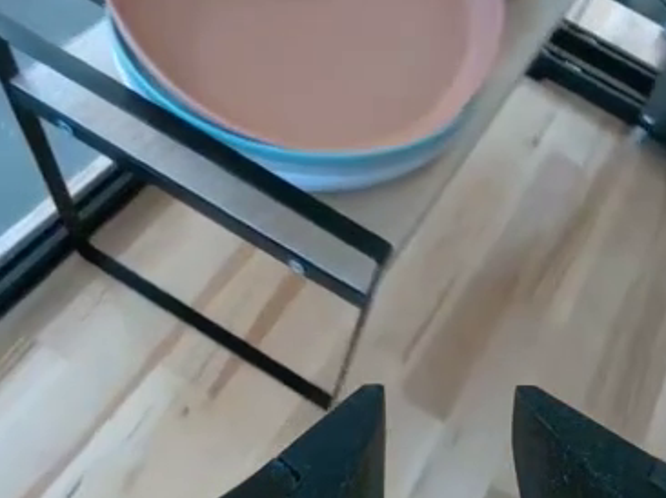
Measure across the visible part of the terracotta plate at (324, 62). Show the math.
True span: about 15.8 cm
Opposite edges: (144, 64), (490, 64)
Apparent span = 490 - 144 = 346 px
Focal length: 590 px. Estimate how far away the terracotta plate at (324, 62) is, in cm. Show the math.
Distance from the camera = focal length * true span / apparent span = 590 * 15.8 / 346 = 26.9 cm
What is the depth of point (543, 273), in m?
0.48
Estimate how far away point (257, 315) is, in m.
0.41
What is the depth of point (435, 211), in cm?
48.6
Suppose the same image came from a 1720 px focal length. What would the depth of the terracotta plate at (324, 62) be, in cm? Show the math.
Distance from the camera = focal length * true span / apparent span = 1720 * 15.8 / 346 = 78.5 cm
